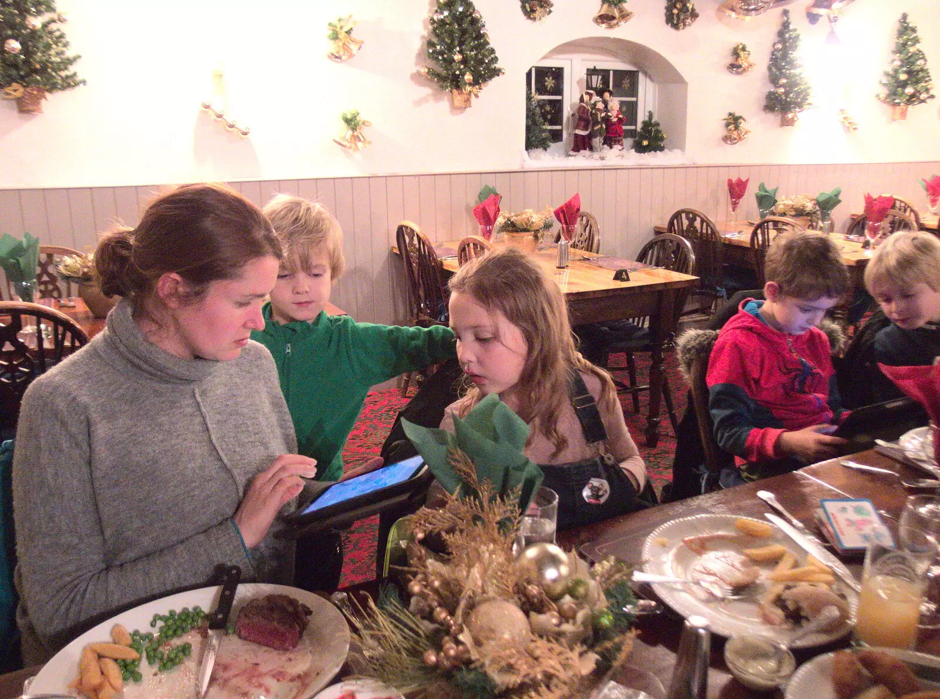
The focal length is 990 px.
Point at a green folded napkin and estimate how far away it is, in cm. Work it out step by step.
Pixel: (482, 448)
Endpoints: (402, 424), (540, 469)
Span in pixels = √((540 − 402)² + (469 − 424)²) = 145 px
True span ≈ 16.5 cm
Depth = focal length × true span ÷ span in pixels = 990 × 16.5 ÷ 145 = 112.7 cm
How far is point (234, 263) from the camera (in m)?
1.332
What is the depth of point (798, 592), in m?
1.216
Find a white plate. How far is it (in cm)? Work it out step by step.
Pixel: (711, 607)
Endpoints: (647, 539), (841, 637)
Span in pixels = √((841 − 647)² + (637 − 539)²) = 217 px
True span ≈ 27.5 cm
Depth = focal length × true span ÷ span in pixels = 990 × 27.5 ÷ 217 = 125.5 cm
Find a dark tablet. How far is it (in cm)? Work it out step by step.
Pixel: (363, 493)
Endpoints: (291, 523), (427, 469)
Span in pixels = √((427 − 291)² + (523 − 469)²) = 146 px
True span ≈ 19.9 cm
Depth = focal length × true span ÷ span in pixels = 990 × 19.9 ÷ 146 = 134.9 cm
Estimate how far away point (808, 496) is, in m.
1.529
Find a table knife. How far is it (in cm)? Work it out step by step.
Pixel: (816, 551)
Endpoints: (768, 512), (861, 587)
Span in pixels = √((861 − 768)² + (587 − 512)²) = 119 px
True span ≈ 16.1 cm
Depth = focal length × true span ÷ span in pixels = 990 × 16.1 ÷ 119 = 133.9 cm
